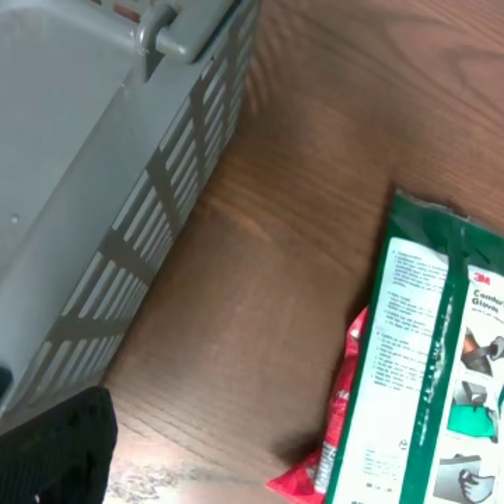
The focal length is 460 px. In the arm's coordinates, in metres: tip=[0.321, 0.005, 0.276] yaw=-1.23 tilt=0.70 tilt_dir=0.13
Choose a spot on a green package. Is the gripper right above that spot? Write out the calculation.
Green package: pixel (417, 455)
Spot straight below the gripper: (249, 371)
Gap right in the picture ≈ 0.122 m
Gap up in the picture ≈ -0.058 m
Picture right, in the arm's axes = (cos(yaw), sin(yaw)) = (cos(-1.23), sin(-1.23)) = (0.334, -0.942)
Picture up, in the arm's axes = (-sin(yaw), cos(yaw)) = (0.942, 0.334)
Move = gap right · picture right + gap up · picture up = 0.122 · (0.334, -0.942) + (-0.058) · (0.942, 0.334) = (-0.014, -0.134) m
New position = tip + move = (0.321, 0.005) + (-0.014, -0.134) = (0.307, -0.129) m
Distance to move = √((-0.014)² + (-0.134)²) = 0.135 m
Lined up (within 0.02 m)? 0.135 ≥ 0.02, so no
